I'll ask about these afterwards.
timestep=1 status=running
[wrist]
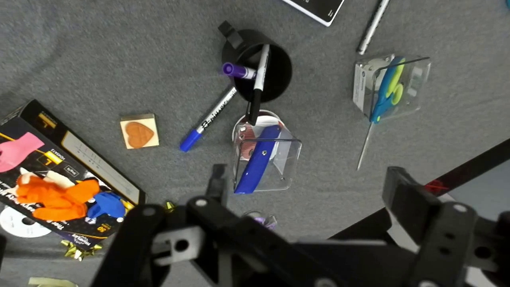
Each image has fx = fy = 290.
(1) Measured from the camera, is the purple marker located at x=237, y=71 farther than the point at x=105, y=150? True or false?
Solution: false
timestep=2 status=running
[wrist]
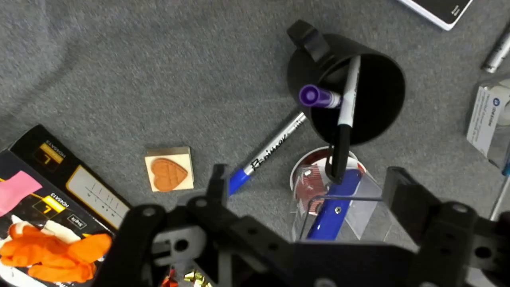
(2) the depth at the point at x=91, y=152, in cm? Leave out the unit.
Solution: 35.4
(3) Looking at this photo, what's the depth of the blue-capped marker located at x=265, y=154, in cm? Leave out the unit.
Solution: 37.1
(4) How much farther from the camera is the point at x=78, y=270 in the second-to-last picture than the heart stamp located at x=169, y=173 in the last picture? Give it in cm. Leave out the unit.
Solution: 27.3
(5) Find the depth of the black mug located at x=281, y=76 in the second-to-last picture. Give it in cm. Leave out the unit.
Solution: 41.1
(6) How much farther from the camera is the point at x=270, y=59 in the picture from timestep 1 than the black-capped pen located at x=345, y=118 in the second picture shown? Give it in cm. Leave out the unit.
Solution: 17.4
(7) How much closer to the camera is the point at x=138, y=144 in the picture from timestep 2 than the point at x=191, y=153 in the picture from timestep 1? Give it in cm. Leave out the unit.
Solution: 19.3
